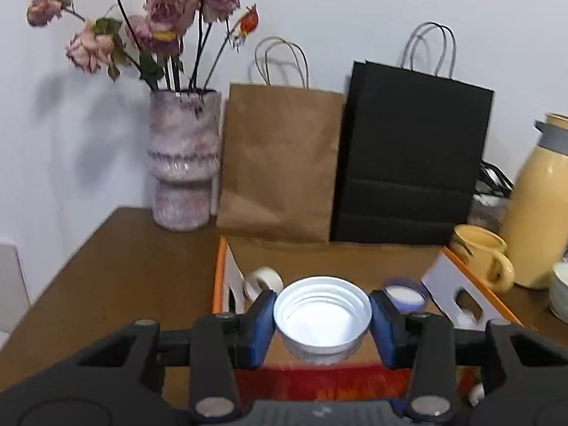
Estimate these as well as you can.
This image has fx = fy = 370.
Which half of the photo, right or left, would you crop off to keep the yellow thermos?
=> left
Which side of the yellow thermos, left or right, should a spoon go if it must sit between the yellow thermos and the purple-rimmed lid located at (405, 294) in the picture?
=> left
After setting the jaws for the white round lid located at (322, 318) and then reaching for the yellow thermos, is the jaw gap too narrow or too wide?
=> too narrow
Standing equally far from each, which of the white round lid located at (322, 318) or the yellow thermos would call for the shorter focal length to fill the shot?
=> the yellow thermos
